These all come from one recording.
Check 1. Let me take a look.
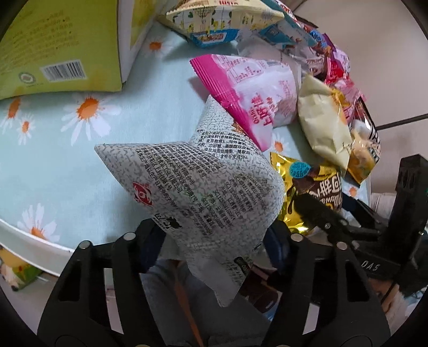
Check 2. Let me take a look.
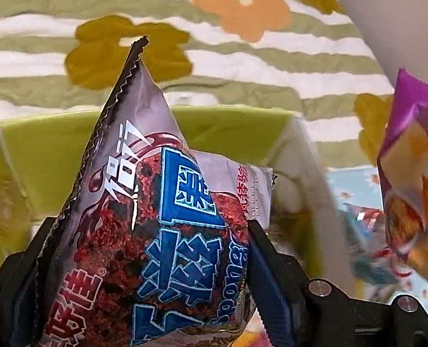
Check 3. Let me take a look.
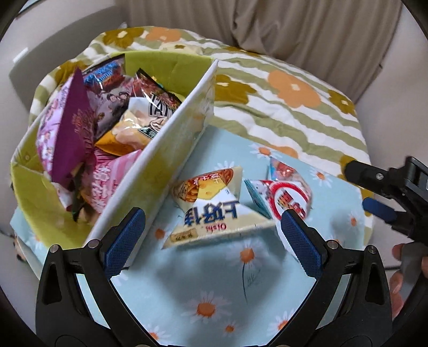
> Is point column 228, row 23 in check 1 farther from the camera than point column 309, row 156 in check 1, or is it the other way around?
Point column 309, row 156 in check 1.
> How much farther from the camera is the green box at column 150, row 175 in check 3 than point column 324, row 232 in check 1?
5.6 centimetres.
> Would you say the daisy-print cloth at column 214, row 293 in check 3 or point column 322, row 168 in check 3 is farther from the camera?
Point column 322, row 168 in check 3.
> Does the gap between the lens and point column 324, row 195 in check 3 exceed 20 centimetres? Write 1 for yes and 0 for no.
1
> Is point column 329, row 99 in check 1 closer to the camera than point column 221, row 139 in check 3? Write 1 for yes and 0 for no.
1
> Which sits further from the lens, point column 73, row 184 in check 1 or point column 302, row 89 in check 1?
Point column 302, row 89 in check 1.
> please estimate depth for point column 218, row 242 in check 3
21.1 centimetres.
